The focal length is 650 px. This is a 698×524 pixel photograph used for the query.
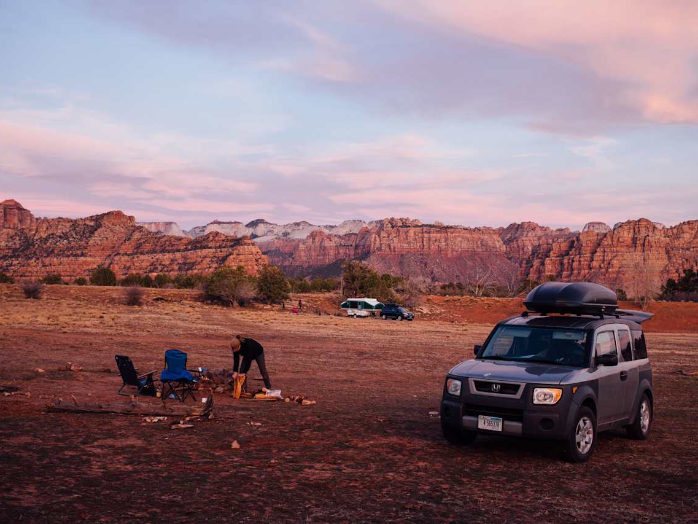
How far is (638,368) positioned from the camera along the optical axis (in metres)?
11.0

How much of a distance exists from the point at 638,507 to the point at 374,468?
322cm

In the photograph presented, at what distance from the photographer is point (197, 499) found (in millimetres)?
6983

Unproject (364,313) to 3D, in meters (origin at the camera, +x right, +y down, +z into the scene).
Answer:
(1.50, 4.84, 60.66)

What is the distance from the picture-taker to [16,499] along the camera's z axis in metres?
6.62

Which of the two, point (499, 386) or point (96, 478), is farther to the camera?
point (499, 386)

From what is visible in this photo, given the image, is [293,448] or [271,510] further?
[293,448]

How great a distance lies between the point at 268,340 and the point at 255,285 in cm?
3849

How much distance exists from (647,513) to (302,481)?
390 centimetres

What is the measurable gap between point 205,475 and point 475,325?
49140 millimetres

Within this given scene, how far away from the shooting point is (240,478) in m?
7.92

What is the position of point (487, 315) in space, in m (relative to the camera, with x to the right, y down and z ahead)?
(13.73, 5.32, 64.38)

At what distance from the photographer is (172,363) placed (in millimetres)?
13598

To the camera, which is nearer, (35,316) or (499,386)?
(499,386)

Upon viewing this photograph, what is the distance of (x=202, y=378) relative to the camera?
595 inches

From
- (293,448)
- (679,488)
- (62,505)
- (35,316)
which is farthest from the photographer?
(35,316)

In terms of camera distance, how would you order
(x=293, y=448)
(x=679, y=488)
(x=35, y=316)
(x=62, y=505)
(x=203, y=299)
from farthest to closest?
1. (x=203, y=299)
2. (x=35, y=316)
3. (x=293, y=448)
4. (x=679, y=488)
5. (x=62, y=505)

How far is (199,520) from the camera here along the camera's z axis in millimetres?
6340

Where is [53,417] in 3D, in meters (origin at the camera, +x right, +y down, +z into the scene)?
(-5.08, 2.67, 11.07)

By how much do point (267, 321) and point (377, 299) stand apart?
27.4 metres

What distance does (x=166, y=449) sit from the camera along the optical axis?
366 inches

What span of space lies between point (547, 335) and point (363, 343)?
22.3 metres

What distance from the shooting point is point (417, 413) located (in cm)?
1312
